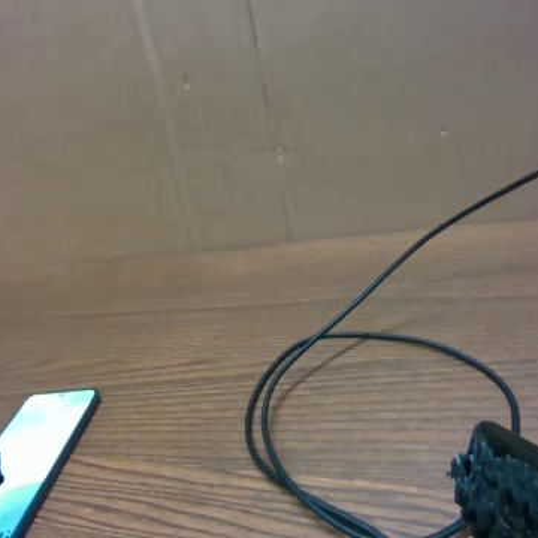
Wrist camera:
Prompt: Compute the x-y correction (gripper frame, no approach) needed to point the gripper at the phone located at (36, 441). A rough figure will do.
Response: left 16 centimetres and down 22 centimetres

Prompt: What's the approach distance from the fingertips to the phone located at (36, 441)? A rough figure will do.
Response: 22 centimetres

